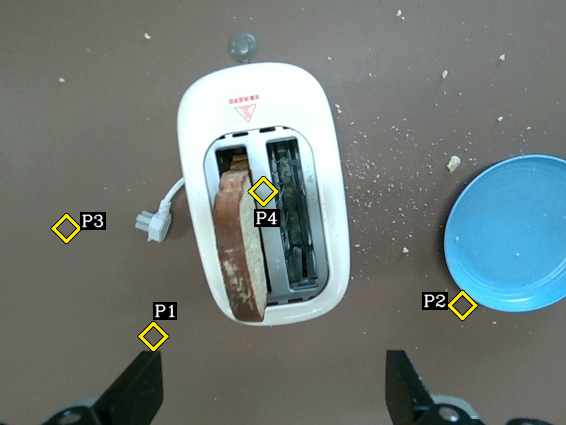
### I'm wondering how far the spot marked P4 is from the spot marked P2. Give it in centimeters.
Roughly 34.1cm

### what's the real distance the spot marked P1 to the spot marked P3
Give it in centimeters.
Roughly 18.0cm

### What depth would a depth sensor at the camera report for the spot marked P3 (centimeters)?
Roughly 49.5cm

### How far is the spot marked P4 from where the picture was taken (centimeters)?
Roughly 31.9cm

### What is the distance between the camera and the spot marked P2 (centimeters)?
Roughly 49.7cm

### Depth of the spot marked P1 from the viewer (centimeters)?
Roughly 52.3cm

